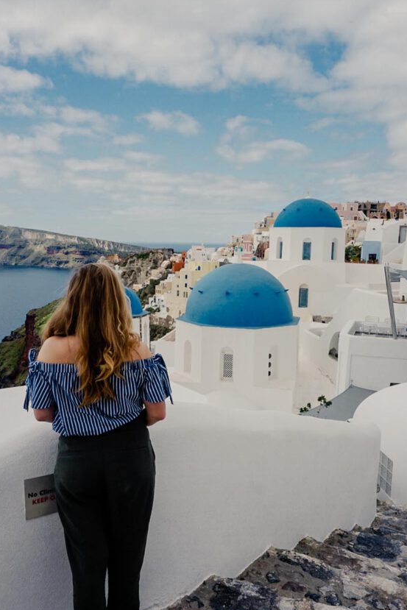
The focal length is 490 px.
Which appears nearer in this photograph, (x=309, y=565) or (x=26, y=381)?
(x=26, y=381)

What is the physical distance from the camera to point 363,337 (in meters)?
11.9

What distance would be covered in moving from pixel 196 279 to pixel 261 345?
103 ft

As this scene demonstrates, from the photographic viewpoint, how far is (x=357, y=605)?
2.68 meters

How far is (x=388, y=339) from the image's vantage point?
38.7 feet

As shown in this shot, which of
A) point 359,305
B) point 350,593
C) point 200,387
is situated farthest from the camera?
point 359,305

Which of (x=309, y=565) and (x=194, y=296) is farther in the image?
(x=194, y=296)

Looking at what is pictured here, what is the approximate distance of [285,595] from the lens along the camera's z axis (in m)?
2.63

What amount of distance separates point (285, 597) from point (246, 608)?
0.31 m

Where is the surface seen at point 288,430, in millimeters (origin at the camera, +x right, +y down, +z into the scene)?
(553, 820, 3189)

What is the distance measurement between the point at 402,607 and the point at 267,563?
2.58 ft

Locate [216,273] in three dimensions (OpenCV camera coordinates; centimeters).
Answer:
(35, -89, 1402)

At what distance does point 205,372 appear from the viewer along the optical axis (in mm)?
13300

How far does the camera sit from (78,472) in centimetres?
187

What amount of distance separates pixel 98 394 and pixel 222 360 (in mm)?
11477

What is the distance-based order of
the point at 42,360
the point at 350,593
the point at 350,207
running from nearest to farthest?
the point at 42,360 < the point at 350,593 < the point at 350,207

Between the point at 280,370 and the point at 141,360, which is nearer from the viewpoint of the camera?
the point at 141,360

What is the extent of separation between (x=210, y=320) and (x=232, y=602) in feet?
35.8

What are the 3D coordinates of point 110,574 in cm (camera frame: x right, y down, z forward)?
(-39, 114, 204)

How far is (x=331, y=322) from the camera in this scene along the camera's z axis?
62.0ft

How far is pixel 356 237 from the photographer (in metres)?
53.4

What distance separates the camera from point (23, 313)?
168 feet

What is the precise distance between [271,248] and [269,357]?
39.0 ft
